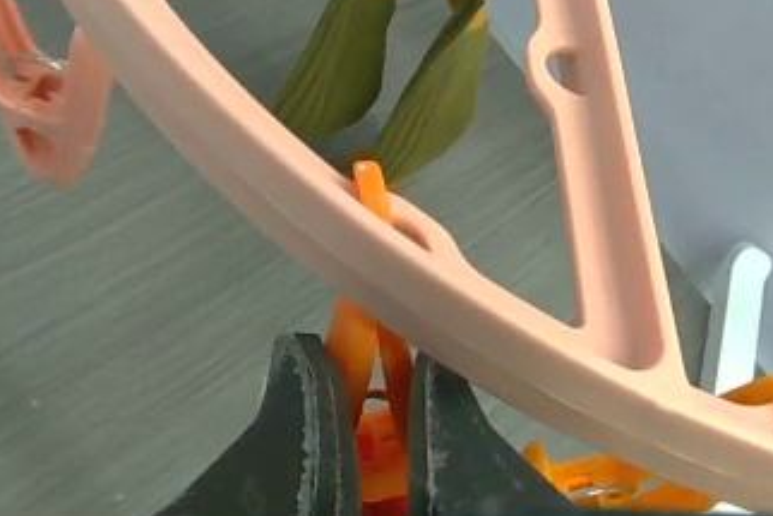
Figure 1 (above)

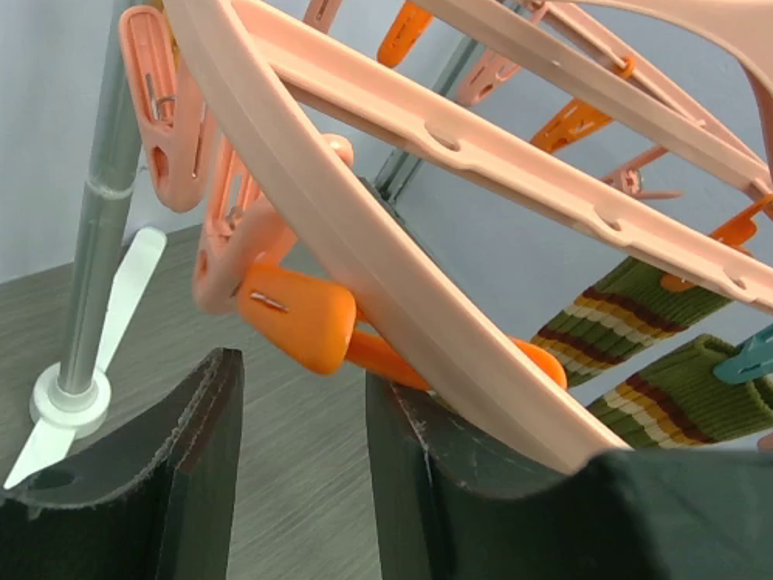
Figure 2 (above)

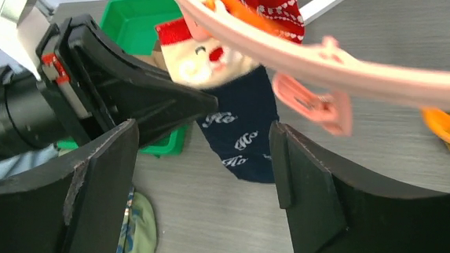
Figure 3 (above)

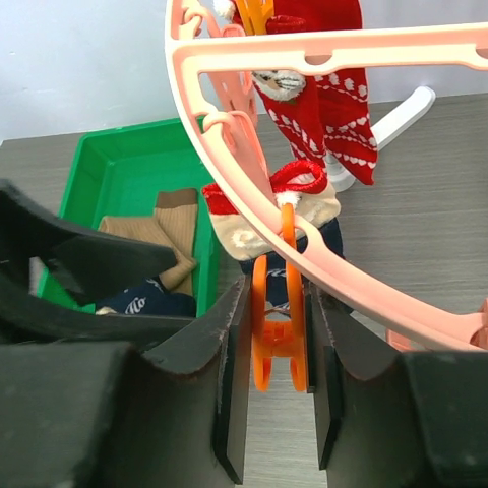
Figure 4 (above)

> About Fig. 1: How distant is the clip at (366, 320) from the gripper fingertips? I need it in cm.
roughly 2.7 centimetres
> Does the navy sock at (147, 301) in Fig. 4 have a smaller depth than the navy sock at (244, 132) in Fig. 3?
no
